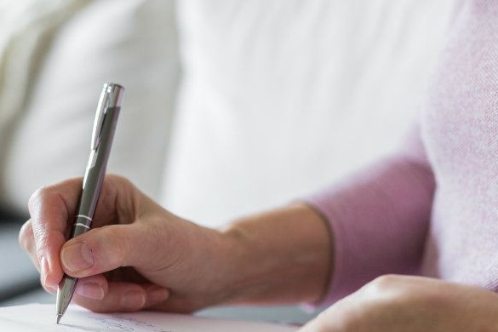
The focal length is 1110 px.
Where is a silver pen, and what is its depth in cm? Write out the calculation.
Position in the image: (93, 178)
Endpoints: (56, 323), (116, 84)
Size in the image = sqrt((116 - 56)^2 + (323 - 84)^2) = 246 px
Real size ≈ 14.5 cm
Depth = focal length * real size / size in the image = 1110 * 14.5 / 246 = 65.4 cm
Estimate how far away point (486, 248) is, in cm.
62.1
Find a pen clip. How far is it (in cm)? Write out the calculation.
Position in the image: (102, 111)
Endpoints: (90, 148), (115, 84)
Size in the image = sqrt((115 - 90)^2 + (148 - 84)^2) = 69 px
Real size ≈ 4.1 cm
Depth = focal length * real size / size in the image = 1110 * 4.1 / 69 = 66.0 cm
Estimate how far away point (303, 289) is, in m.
0.792
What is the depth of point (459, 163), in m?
0.653
